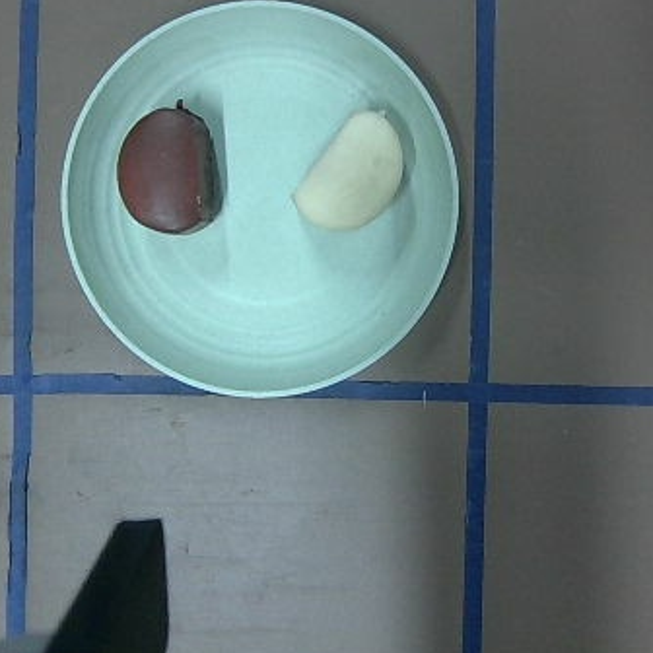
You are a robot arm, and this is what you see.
finger alignment to the cream bun at (350, 173): 20 mm to the left and 48 mm up
left/right shift for the brown bun at (170, 170): 107 mm to the left
the brown bun at (170, 170) vertical displacement from fingertip boresight, wrist camera: 50 mm up
